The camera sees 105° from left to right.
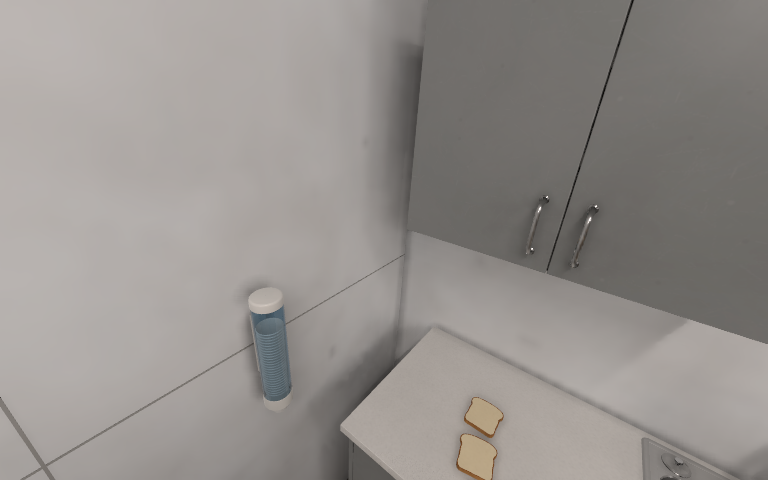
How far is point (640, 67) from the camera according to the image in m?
0.516

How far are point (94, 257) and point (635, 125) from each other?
0.978m

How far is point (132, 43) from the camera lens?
1.535ft

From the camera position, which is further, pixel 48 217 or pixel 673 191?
pixel 673 191

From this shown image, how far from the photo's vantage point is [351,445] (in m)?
1.033

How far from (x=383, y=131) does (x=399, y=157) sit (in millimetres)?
145

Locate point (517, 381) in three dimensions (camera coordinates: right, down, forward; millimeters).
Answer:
(513, 544, 1145)

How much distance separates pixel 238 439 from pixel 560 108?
1.205 m

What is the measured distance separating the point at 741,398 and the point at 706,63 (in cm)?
92.0

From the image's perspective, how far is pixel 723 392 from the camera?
0.835 meters

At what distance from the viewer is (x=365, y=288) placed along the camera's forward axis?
1210 millimetres

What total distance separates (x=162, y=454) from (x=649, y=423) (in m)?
1.421

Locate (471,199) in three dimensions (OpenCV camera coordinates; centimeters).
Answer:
(22.6, -10.5, 77.1)

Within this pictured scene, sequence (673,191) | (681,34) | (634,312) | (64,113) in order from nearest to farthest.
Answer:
1. (64,113)
2. (681,34)
3. (673,191)
4. (634,312)

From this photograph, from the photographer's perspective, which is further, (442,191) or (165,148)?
(442,191)

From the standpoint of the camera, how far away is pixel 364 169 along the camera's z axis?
99.4 centimetres

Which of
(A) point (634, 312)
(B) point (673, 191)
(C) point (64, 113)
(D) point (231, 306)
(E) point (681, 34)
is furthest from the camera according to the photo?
(A) point (634, 312)

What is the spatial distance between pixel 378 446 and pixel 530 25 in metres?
1.134

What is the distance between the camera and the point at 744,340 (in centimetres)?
77.8

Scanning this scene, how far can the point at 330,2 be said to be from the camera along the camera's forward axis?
2.360 ft

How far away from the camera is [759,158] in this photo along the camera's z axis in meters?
0.466

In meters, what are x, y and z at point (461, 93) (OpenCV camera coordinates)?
(0.184, -0.348, 0.709)
